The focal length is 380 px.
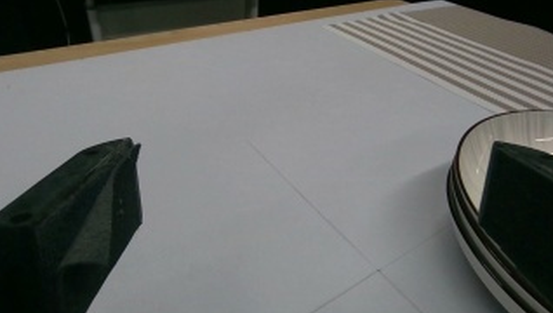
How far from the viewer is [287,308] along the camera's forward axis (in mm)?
180

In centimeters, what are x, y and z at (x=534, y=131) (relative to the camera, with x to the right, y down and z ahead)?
(17.1, -1.7, 25.0)

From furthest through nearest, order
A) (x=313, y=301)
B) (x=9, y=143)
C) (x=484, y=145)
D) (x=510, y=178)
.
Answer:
(x=9, y=143), (x=484, y=145), (x=313, y=301), (x=510, y=178)

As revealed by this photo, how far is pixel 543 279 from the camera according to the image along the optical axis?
80mm

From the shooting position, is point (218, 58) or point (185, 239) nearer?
point (185, 239)

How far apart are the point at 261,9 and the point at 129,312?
1760mm

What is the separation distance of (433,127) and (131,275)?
0.836ft

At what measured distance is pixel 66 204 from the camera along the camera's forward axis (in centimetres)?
6.4

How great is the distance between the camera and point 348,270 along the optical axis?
0.199m

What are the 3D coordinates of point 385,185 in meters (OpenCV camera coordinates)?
(0.073, 0.019, 0.256)

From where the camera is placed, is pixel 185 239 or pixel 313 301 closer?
pixel 313 301

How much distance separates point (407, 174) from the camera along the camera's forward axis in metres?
0.266

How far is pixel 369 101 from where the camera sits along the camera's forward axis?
1.139 feet

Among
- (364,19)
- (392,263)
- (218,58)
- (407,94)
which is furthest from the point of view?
(364,19)

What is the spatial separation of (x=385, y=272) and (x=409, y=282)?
0.041 ft

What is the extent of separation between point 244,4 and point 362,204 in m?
1.692

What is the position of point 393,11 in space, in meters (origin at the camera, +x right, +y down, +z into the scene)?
(0.183, -0.227, 0.581)

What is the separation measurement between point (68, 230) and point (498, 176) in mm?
92

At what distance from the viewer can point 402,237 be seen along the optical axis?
0.220 m

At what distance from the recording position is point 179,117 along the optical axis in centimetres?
30.7

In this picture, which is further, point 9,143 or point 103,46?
point 103,46

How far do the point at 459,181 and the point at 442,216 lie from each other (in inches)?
2.01

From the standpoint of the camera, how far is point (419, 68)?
1.349 feet
